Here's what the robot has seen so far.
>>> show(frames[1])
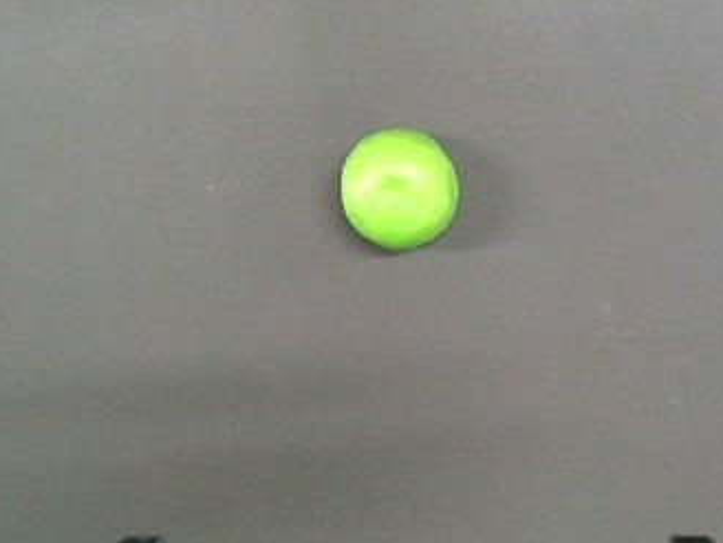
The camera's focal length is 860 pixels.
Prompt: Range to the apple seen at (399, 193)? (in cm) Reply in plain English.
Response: About 52.9 cm from the camera.

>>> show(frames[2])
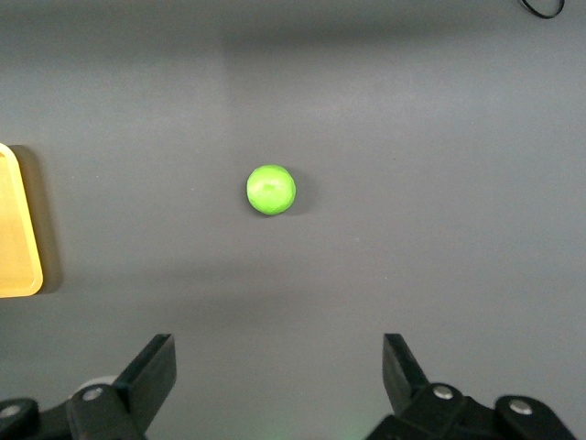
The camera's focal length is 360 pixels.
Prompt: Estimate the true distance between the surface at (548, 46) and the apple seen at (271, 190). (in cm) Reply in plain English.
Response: They're about 48.3 cm apart.

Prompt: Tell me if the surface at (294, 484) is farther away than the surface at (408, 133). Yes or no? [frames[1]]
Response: yes

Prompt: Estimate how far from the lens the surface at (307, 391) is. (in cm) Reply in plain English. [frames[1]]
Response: Looks like 63.9 cm.

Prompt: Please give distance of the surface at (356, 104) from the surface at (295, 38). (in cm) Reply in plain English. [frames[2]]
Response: Estimated: 13.9 cm.

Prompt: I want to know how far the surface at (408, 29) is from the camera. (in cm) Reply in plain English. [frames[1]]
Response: Estimated at 57.7 cm.

